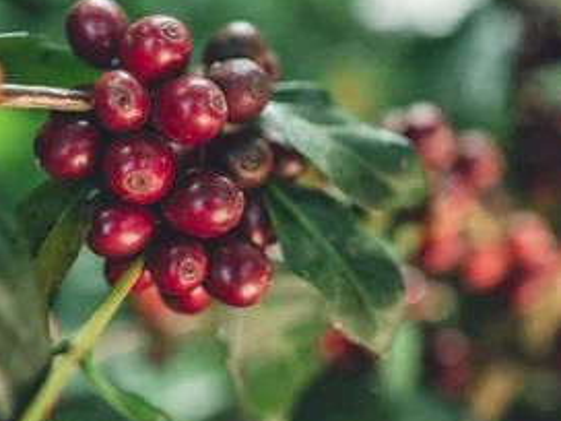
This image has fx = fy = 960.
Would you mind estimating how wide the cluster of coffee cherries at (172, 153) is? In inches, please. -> 1.9 in
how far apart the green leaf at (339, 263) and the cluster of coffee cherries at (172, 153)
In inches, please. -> Approximately 1.7 in.
